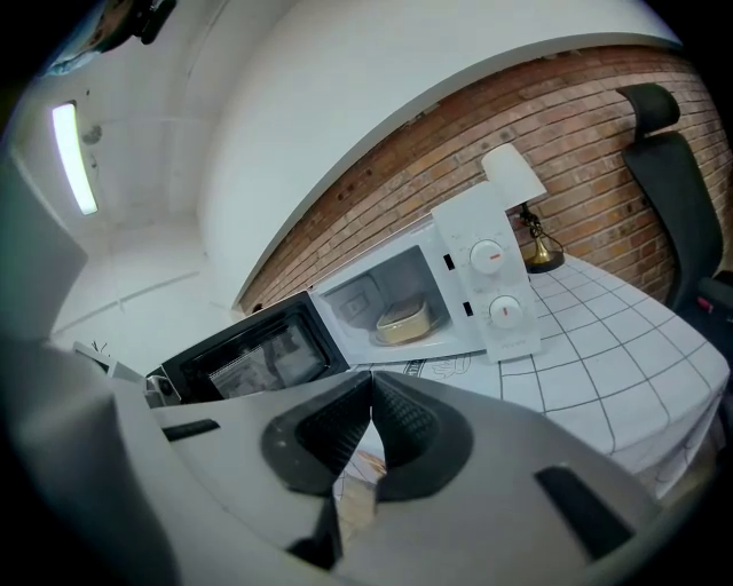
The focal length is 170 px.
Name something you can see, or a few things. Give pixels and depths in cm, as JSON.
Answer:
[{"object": "white shade", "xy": [511, 174], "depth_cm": 33.1}, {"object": "beige food container", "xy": [402, 321], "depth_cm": 33.8}]

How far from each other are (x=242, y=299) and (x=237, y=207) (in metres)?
1.37

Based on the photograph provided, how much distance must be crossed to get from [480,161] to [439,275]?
0.55 metres

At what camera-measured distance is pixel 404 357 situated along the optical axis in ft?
1.15

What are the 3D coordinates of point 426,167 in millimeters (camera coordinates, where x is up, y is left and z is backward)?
(466, -219, -560)

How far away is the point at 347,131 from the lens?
20.53 inches

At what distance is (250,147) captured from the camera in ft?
2.70

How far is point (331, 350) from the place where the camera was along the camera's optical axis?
41.8 centimetres

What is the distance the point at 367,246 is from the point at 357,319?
40.8cm

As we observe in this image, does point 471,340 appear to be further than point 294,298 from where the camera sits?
No

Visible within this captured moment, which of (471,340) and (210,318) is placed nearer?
(471,340)

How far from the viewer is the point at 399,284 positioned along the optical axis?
59.4cm

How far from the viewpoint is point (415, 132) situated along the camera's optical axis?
0.52 m

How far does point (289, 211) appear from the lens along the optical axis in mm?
822

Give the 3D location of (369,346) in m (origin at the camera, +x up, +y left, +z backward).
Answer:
(-0.143, -0.001, -0.427)

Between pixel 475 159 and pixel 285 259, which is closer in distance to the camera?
pixel 475 159

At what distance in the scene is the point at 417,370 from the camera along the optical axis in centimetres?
32.7

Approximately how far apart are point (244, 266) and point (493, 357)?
1.74 meters
